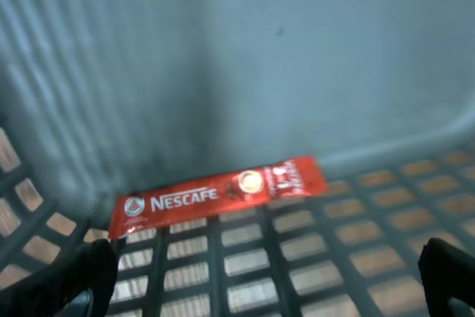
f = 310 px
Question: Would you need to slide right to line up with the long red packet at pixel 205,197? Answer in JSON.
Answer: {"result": false}

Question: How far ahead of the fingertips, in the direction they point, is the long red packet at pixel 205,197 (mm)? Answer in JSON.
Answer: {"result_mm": 110}

